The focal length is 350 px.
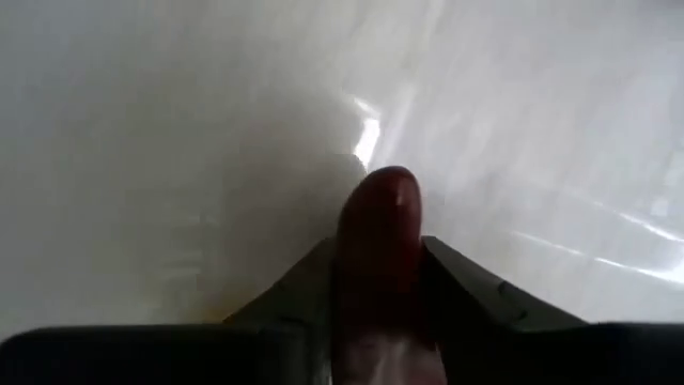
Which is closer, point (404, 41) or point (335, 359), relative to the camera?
point (335, 359)

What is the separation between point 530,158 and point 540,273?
0.05 metres

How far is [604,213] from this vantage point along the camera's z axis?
154 mm

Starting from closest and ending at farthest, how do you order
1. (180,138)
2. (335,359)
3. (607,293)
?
(335,359) < (180,138) < (607,293)

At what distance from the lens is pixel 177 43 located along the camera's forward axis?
11.1 centimetres

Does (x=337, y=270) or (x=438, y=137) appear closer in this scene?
(x=337, y=270)

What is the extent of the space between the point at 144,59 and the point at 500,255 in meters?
0.15

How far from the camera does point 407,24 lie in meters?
0.13

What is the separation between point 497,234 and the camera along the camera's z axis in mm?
143

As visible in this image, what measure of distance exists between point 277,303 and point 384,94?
8.9cm

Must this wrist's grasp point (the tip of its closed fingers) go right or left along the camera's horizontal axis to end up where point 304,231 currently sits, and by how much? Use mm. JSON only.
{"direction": "left", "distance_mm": 25}

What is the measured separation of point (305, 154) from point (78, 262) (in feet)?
0.27

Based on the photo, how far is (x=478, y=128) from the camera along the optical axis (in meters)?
0.14

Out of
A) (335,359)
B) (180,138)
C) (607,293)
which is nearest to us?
(335,359)

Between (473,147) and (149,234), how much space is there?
0.405 ft

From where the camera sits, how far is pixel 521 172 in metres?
0.14

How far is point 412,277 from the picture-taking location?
0.303ft

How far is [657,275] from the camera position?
164mm

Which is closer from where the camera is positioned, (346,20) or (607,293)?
(346,20)

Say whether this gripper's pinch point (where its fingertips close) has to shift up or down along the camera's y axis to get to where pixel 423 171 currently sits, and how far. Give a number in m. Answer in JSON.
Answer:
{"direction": "up", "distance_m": 0.027}

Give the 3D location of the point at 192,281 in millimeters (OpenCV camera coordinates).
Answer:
(-52, 30, 119)

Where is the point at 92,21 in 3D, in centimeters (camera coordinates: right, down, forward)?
(-7.7, -5.3, 10.5)

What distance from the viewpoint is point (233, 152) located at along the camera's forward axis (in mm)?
118

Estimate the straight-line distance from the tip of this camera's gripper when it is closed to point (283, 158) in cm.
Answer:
4.6

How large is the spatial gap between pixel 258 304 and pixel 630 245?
0.18m

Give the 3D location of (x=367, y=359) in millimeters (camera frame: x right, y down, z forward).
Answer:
(6, 44, 91)

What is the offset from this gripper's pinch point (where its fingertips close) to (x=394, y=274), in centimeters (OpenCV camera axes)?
(0.3, 0.2, -1.9)
